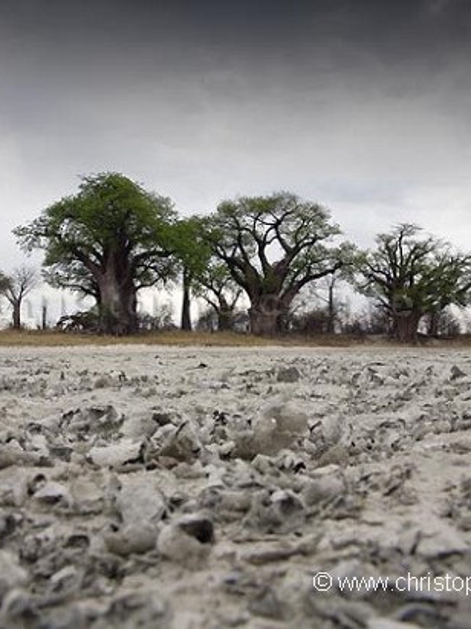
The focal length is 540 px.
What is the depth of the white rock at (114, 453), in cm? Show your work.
Edge pixels: (87, 457), (142, 445)
True span ≈ 29.8 cm
Span in pixels = √((142 − 87)² + (457 − 445)²) = 56 px
Distance = focal length × true span / span in pixels = 540 × 29.8 / 56 = 287.4 cm
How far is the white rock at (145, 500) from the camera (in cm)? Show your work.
Edge pixels: (116, 500), (166, 500)
True span ≈ 18.9 cm
Span in pixels = 166 − 116 = 50 px
Distance = focal length × true span / span in pixels = 540 × 18.9 / 50 = 204.1 cm
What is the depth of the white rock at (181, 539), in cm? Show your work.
Edge pixels: (156, 539), (214, 539)
True span ≈ 18.7 cm
Span in pixels = 214 − 156 = 58 px
Distance = focal length × true span / span in pixels = 540 × 18.7 / 58 = 174.1 cm
